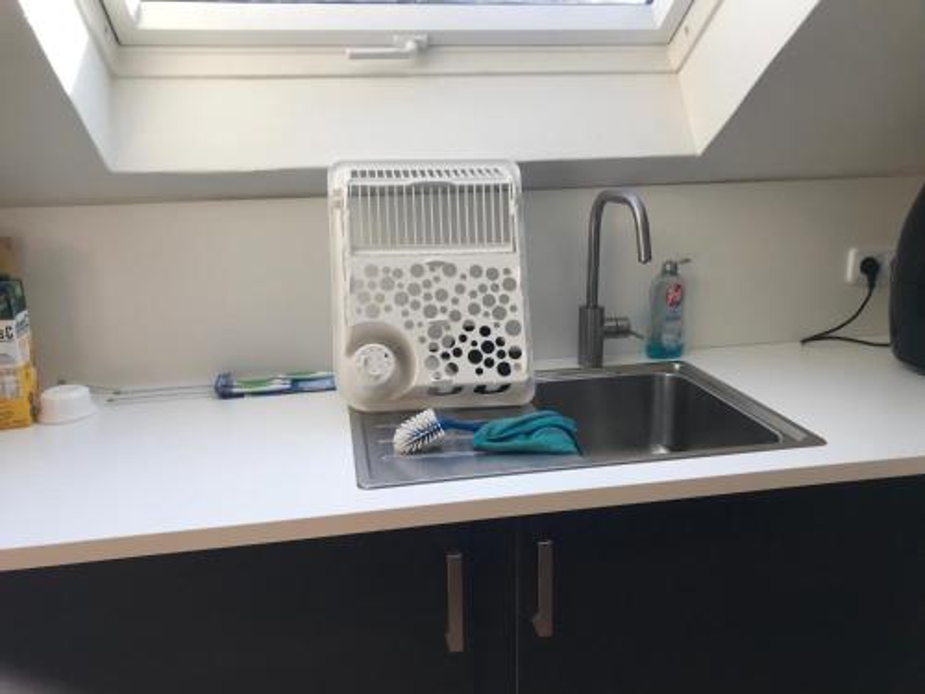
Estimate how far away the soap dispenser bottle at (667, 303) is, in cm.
150.7
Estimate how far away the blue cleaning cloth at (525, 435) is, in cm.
110.0
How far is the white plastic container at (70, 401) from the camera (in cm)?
121.3
